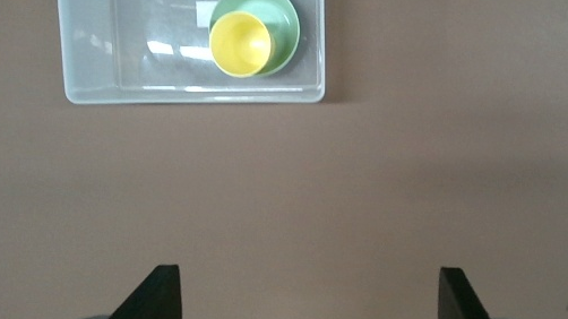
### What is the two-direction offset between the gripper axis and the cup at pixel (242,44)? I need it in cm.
left by 11.0, up by 13.3

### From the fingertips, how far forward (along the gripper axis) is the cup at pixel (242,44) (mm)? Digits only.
400

